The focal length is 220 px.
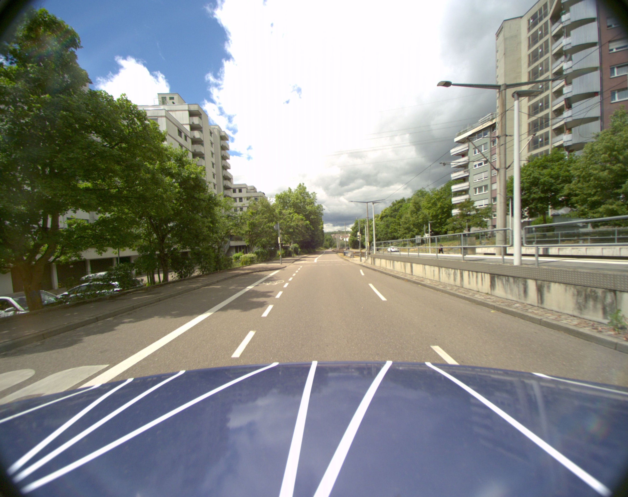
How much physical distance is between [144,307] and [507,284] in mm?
9913

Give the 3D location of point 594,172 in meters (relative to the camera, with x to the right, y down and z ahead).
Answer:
(20.54, -5.79, 16.24)

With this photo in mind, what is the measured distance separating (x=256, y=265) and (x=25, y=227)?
53.4 ft

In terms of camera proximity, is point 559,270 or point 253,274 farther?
point 253,274

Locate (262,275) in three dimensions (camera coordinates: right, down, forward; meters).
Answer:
(-3.50, 1.63, 14.70)

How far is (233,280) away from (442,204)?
2199 inches

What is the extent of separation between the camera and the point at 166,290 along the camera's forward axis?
9.42 metres

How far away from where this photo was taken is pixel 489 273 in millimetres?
5858

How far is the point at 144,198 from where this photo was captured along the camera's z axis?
27.0 feet

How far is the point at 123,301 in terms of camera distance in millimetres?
7553

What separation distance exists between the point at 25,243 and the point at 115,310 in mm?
2920

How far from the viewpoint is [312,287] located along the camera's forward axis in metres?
9.45

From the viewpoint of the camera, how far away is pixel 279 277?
1330 cm

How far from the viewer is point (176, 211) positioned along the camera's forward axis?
12.5 metres

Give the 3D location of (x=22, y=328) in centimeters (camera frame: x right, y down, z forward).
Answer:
(-661, 174, 498)

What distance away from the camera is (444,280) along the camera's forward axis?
310 inches

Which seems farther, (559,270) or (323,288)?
(323,288)

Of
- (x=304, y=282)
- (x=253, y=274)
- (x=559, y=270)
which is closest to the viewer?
(x=559, y=270)

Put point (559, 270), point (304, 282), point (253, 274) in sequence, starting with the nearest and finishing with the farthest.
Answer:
point (559, 270)
point (304, 282)
point (253, 274)

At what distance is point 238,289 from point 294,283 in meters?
2.65

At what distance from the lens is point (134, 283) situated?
9.04m

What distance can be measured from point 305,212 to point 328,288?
52405 mm

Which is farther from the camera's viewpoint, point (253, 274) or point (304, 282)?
point (253, 274)
